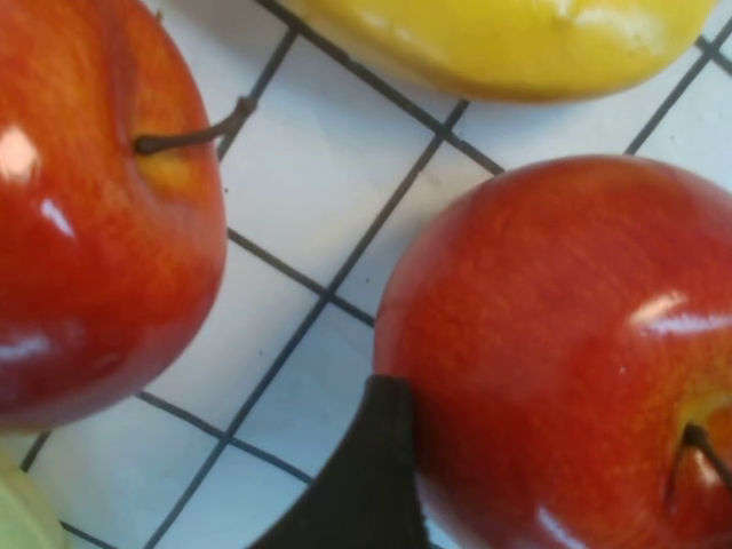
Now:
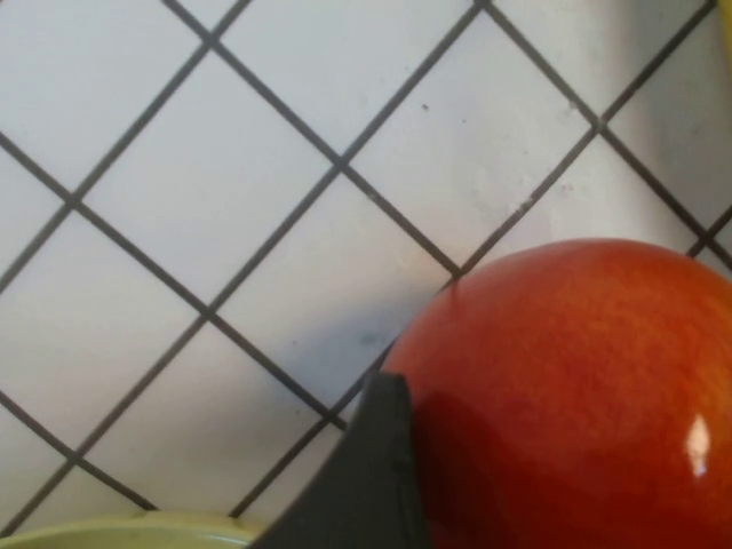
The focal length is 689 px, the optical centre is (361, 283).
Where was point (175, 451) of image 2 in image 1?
out of view
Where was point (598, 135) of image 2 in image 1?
out of view
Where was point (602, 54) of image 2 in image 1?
out of view
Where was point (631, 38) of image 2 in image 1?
out of view
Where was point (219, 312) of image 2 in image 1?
out of view
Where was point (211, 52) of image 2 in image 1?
out of view
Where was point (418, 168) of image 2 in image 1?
out of view
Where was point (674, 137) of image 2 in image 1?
out of view
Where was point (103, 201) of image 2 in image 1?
out of view
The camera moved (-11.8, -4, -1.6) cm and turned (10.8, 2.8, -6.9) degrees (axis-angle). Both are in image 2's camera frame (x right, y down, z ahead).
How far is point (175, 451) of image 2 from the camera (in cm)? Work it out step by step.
In image 1: out of view, so can't triangulate
Estimated depth: about 17.0 cm
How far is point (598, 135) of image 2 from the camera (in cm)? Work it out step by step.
In image 1: out of view, so can't triangulate
Estimated depth: about 15.9 cm
